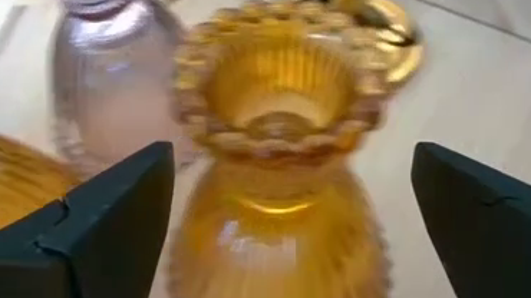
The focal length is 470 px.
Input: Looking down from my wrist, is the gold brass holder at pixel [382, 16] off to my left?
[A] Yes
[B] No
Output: B
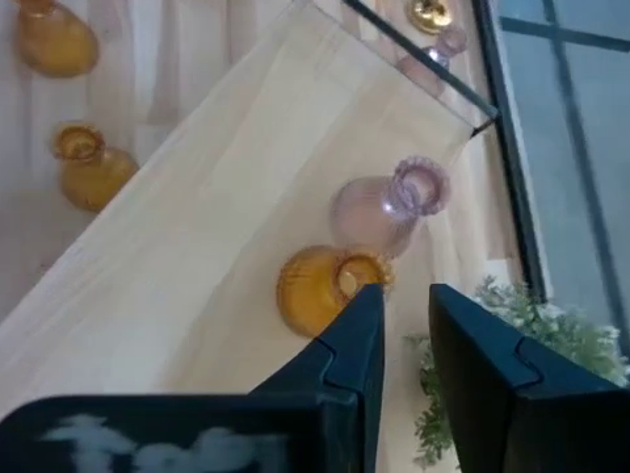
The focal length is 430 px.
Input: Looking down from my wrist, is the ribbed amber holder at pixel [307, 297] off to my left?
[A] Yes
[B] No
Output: A
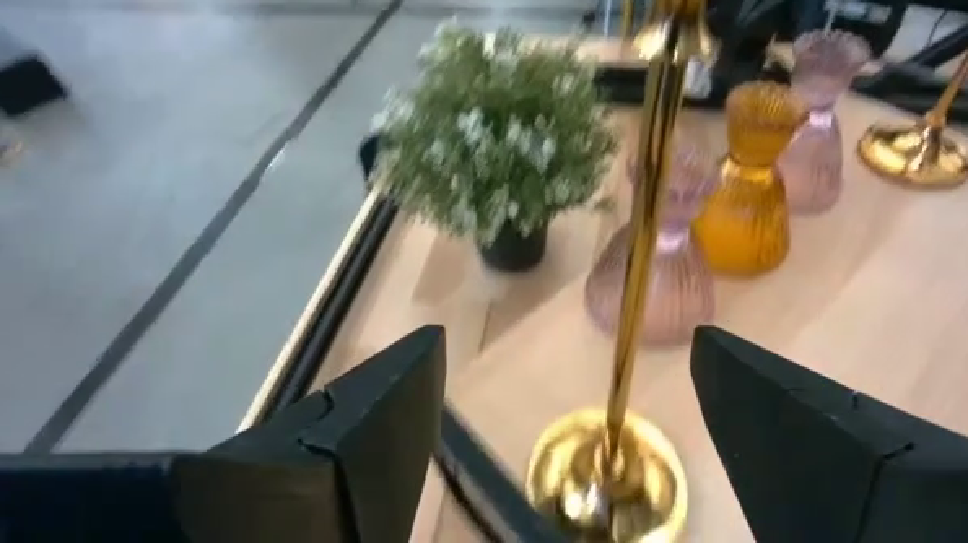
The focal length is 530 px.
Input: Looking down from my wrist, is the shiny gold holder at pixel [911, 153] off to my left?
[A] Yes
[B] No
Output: B
